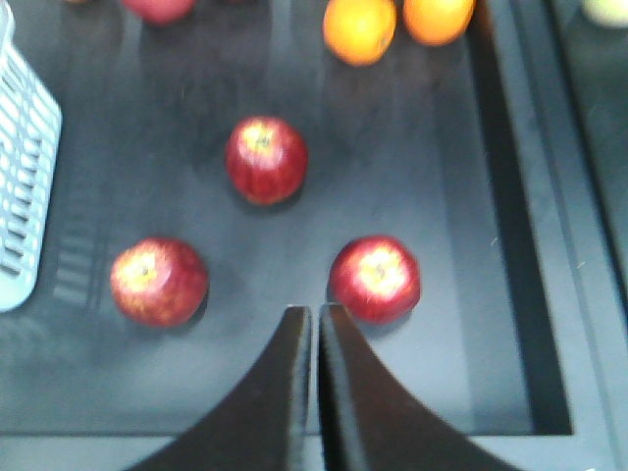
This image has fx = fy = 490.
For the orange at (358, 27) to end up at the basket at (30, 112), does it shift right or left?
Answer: left
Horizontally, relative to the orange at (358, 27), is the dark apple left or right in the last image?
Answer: left
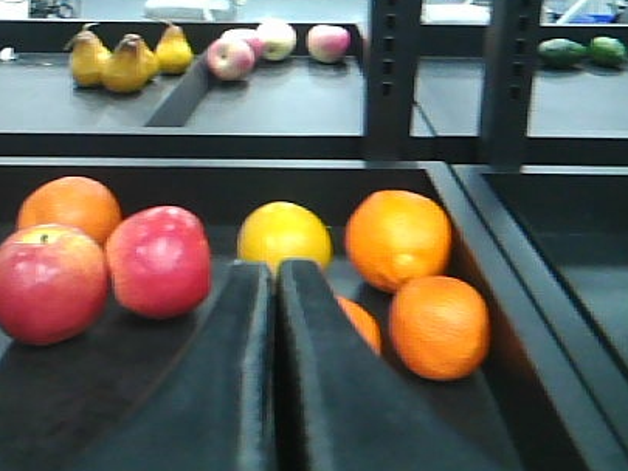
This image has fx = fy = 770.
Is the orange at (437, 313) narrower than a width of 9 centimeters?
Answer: Yep.
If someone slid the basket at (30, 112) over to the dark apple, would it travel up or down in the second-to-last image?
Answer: down
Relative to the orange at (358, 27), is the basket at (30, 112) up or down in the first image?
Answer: down
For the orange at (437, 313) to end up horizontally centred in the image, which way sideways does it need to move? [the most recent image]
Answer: left
